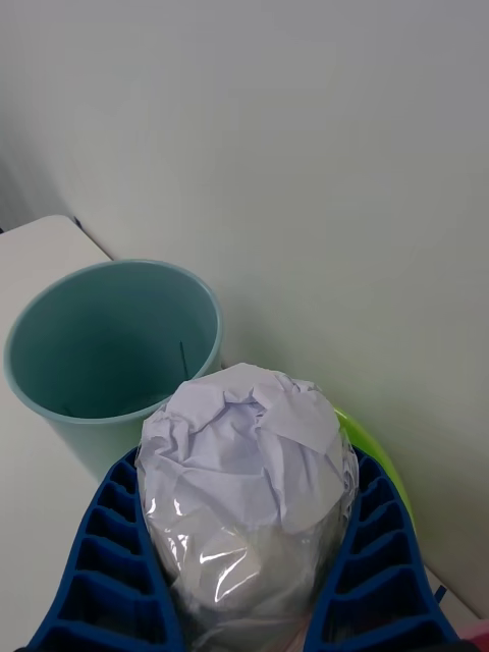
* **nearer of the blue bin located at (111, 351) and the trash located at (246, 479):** The trash.
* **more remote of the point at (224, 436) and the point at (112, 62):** The point at (112, 62).
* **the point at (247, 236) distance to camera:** 37.8 cm.
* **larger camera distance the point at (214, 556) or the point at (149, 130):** The point at (149, 130).
